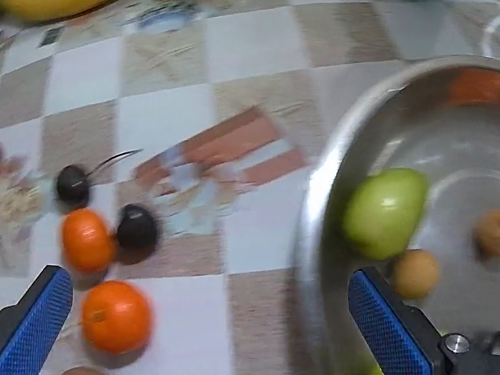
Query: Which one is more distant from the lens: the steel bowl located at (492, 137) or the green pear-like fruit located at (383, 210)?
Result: steel bowl
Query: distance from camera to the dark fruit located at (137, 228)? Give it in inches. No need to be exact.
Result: 7
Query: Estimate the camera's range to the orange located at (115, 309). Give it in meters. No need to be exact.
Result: 0.16
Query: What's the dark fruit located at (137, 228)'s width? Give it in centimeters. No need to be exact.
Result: 2
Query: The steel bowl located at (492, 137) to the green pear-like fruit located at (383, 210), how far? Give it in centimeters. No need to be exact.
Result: 11
